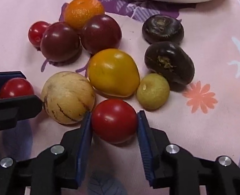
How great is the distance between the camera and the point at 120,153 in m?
0.127

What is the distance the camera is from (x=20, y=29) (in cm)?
19.9

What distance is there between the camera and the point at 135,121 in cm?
11.5

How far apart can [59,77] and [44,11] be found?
0.155 m

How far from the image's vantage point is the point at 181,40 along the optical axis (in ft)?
0.552

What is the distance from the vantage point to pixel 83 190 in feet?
0.372

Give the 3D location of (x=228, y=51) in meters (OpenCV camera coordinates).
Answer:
(0.126, -0.048, 0.170)

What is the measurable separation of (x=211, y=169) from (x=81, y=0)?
0.190m

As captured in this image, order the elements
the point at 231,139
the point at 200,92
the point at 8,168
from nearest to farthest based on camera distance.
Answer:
the point at 8,168 < the point at 231,139 < the point at 200,92

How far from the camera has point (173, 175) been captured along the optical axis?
7.2cm

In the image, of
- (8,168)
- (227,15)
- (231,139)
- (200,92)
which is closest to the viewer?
(8,168)

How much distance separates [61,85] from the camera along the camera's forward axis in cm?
11.8

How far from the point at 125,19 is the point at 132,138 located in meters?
0.139

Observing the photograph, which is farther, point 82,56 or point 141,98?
point 82,56

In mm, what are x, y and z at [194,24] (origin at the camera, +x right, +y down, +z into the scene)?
(95, -89, 193)

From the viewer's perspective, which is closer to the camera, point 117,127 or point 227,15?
point 117,127

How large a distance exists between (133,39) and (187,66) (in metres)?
0.078

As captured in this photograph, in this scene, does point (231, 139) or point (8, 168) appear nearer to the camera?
point (8, 168)

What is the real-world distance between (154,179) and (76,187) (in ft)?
0.114

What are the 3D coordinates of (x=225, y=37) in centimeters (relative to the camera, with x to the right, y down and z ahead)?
(13.2, -6.9, 18.1)

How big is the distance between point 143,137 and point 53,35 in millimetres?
116

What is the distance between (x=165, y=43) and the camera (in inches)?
4.96

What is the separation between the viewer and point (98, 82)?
130 millimetres
